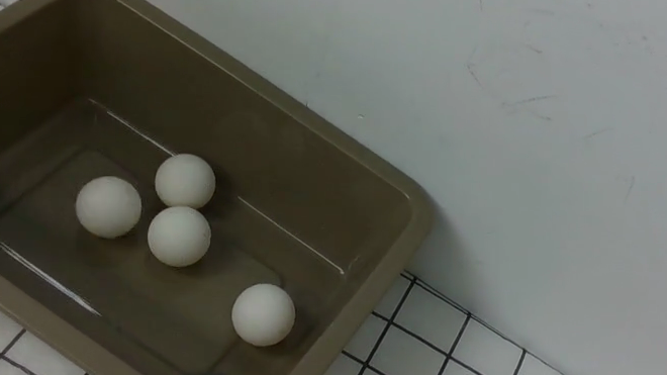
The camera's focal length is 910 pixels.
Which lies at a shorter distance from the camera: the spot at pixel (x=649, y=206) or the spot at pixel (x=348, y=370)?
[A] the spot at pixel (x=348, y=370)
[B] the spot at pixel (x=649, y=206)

B

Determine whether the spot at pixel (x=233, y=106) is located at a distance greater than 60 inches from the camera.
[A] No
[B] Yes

A

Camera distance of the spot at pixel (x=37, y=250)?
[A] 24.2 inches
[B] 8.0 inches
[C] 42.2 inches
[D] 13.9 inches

A

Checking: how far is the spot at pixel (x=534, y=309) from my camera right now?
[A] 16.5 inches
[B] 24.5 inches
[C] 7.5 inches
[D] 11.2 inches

B

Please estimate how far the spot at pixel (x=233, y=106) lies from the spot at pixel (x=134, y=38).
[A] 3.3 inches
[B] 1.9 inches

A

